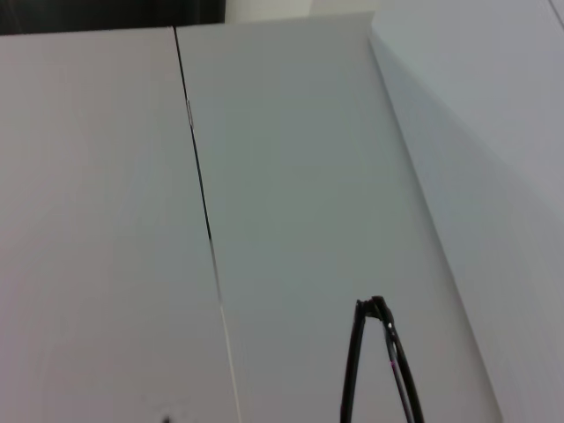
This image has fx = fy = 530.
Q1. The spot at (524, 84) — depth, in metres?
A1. Depth: 0.635 metres.

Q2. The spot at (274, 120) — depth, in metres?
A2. Depth: 0.906 metres.

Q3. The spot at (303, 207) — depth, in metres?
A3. Depth: 0.856 metres.

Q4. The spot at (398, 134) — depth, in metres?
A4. Depth: 0.931 metres.

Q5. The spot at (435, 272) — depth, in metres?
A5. Depth: 0.845 metres.

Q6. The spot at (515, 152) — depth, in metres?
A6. Depth: 0.664 metres.

